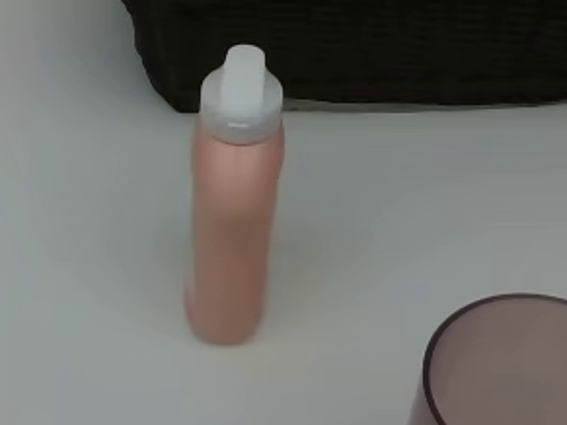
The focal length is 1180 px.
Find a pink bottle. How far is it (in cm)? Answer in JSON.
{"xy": [240, 135], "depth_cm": 39.7}
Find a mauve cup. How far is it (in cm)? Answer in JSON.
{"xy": [542, 418], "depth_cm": 39.2}
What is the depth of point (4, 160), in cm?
53.2
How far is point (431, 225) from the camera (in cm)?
51.7
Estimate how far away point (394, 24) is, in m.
0.51
